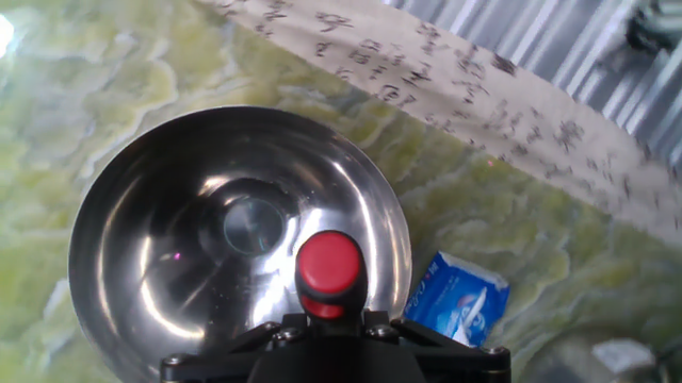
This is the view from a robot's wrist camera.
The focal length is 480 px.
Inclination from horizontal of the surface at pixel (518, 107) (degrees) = 36
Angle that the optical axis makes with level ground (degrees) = 73
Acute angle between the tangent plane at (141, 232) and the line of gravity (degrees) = 47
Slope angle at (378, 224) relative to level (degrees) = 55
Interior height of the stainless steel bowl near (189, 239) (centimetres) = 12
